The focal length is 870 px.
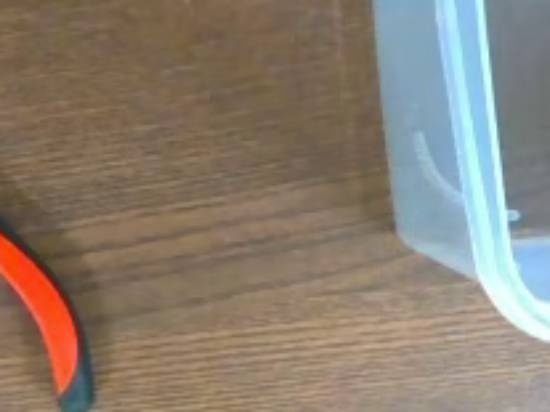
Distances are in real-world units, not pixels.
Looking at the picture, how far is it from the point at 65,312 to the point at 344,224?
88 mm

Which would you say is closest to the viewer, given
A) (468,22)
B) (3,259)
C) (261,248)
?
(468,22)

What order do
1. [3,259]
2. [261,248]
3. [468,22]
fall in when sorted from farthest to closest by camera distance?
[261,248], [3,259], [468,22]

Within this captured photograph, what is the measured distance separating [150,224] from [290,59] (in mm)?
66

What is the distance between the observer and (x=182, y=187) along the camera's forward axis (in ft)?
0.857

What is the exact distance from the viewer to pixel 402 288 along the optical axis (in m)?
0.272

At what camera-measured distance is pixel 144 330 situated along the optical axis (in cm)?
26.0

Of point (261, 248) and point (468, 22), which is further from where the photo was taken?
point (261, 248)

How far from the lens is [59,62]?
0.255 metres

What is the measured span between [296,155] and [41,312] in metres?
0.089

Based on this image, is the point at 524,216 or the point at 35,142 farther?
the point at 524,216

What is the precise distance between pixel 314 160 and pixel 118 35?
0.071 m

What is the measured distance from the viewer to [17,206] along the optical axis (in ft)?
0.833

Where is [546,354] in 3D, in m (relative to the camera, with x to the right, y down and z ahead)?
(0.080, 0.045, 0.278)

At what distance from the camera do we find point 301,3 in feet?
0.873

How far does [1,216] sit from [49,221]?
15mm

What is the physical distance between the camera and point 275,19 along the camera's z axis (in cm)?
26.5

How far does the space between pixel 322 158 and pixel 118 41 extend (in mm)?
71

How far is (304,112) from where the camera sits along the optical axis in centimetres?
26.6

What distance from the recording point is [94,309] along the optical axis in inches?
10.15

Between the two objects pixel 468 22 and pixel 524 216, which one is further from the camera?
pixel 524 216

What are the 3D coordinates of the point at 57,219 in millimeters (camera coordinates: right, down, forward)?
(-66, 4, 256)

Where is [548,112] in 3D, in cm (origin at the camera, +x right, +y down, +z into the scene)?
(8.1, -2.8, 27.7)
